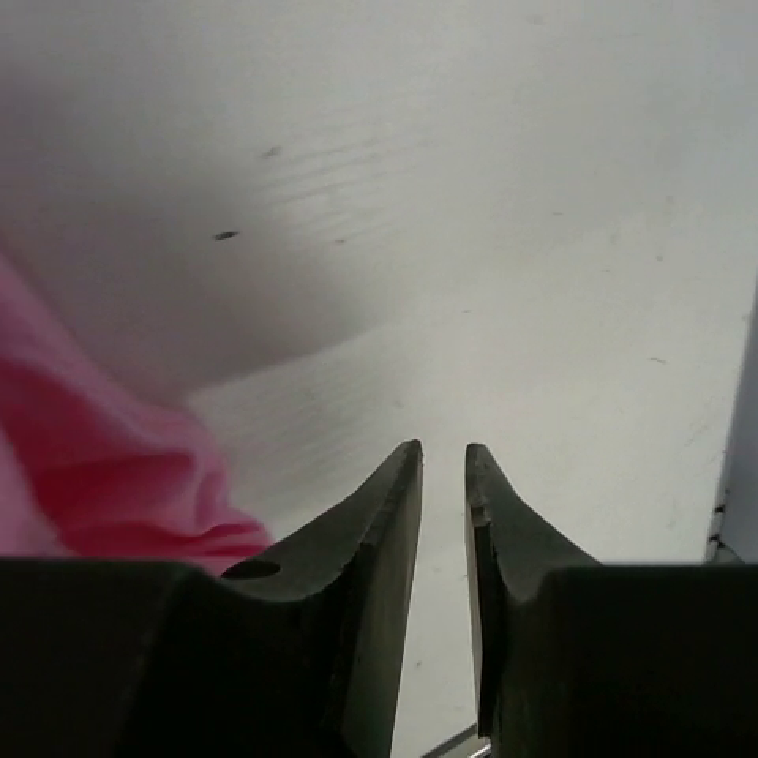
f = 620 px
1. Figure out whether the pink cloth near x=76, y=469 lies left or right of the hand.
Aligning the TCP with the pink cloth near x=76, y=469 requires a shift to the left.
